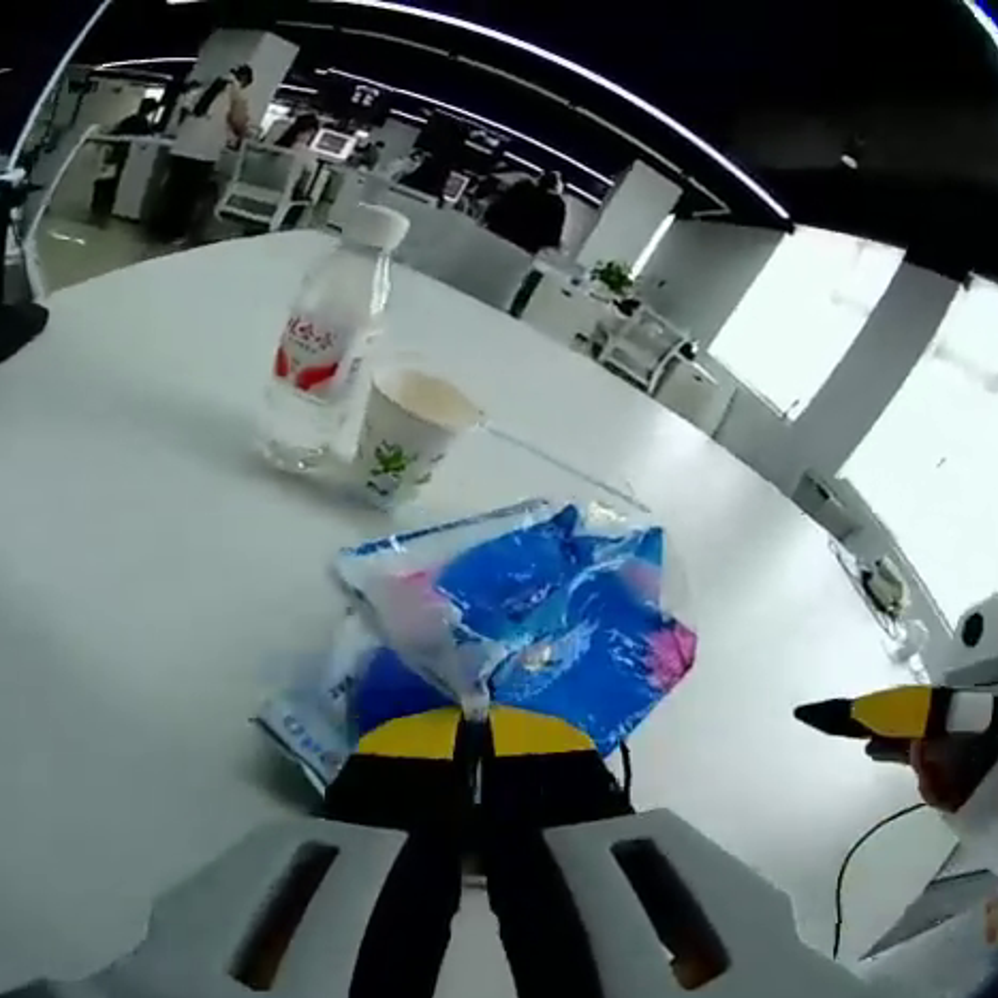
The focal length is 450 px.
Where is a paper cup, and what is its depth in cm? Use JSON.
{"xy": [415, 417], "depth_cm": 25.3}
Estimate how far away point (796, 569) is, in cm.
69.7
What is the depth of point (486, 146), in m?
2.438
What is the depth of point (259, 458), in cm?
28.2
